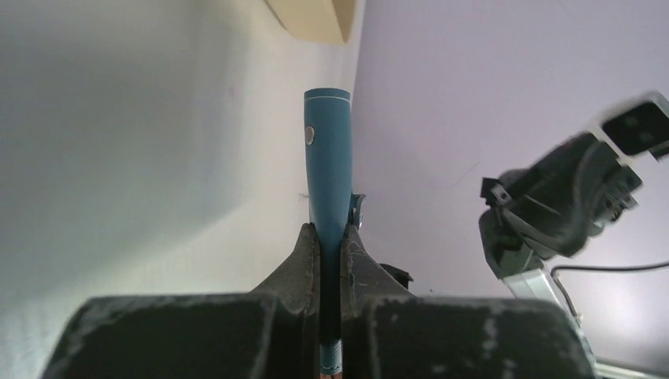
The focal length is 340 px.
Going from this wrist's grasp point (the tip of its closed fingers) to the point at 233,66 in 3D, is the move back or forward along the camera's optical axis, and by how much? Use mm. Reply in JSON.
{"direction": "forward", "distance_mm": 27}

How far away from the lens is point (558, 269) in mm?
745

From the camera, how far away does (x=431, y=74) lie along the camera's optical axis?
74.1 cm

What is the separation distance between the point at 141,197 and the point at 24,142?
0.05 meters

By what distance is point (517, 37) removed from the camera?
69.7cm

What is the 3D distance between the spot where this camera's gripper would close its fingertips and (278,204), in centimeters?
16.4

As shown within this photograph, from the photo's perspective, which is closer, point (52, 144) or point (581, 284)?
point (52, 144)

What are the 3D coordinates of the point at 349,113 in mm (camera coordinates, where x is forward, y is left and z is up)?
(122, -5, 28)

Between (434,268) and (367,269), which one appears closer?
(367,269)

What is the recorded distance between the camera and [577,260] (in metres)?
0.73

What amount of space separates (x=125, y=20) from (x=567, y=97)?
0.84 m

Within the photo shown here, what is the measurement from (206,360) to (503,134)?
0.83 metres

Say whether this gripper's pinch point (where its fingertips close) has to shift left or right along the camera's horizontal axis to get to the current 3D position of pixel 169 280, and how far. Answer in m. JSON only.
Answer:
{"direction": "left", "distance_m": 0.073}

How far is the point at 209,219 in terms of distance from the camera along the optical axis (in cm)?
17.8

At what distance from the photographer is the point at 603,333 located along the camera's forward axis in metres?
0.77

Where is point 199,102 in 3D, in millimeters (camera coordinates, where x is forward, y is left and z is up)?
(151, 61, 40)

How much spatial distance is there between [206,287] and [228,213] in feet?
0.14

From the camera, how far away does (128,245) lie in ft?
0.40

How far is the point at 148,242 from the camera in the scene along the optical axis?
0.13 meters

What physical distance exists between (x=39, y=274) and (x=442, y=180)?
2.584 ft

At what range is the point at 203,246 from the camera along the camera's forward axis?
0.18 metres

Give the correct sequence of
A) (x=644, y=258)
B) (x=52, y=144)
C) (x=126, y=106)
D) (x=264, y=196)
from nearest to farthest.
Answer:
1. (x=52, y=144)
2. (x=126, y=106)
3. (x=264, y=196)
4. (x=644, y=258)

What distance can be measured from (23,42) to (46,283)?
61mm

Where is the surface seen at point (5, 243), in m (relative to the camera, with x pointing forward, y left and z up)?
(0.079, 0.078, -0.012)

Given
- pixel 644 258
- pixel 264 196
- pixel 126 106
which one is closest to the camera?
pixel 126 106

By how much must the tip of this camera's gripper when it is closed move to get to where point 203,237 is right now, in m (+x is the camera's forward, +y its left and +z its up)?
(0.026, 0.067, -0.006)

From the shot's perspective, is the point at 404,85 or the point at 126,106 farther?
the point at 404,85
